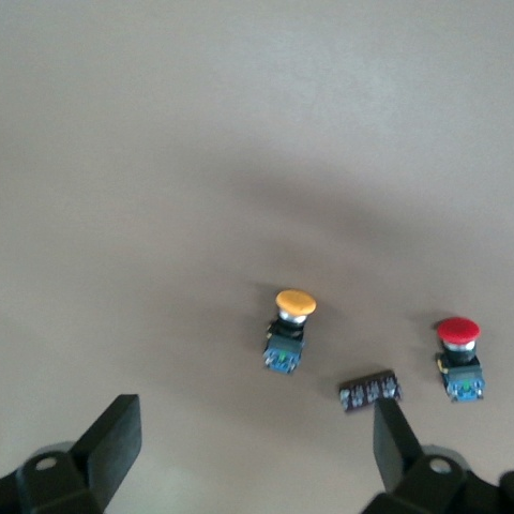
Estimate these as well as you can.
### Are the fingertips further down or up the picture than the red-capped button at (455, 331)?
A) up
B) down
B)

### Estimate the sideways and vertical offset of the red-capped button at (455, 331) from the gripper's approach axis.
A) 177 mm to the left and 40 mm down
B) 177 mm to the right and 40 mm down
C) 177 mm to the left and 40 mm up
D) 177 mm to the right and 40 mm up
B)

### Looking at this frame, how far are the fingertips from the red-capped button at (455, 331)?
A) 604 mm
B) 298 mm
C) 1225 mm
B)

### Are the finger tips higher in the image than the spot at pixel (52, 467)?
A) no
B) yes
B)

